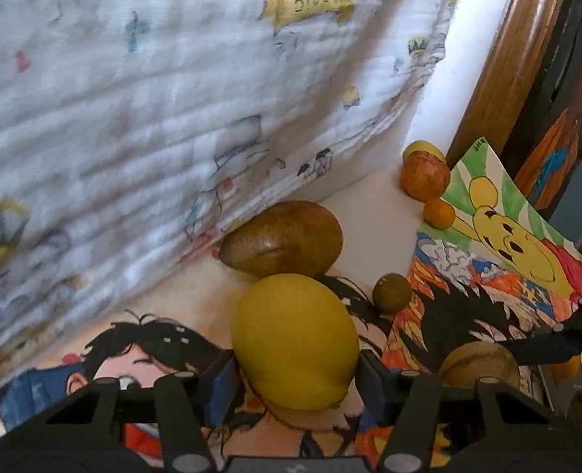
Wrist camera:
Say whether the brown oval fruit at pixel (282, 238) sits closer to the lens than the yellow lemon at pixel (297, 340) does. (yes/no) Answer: No
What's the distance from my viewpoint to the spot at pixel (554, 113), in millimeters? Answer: Approximately 666 mm
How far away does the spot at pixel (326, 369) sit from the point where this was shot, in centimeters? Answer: Approximately 12.7 cm
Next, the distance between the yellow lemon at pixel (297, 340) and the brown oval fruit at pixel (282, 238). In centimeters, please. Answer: Approximately 7.8 cm
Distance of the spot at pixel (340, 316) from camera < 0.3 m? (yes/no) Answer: Yes
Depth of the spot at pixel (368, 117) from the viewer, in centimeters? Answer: Approximately 25.4 cm
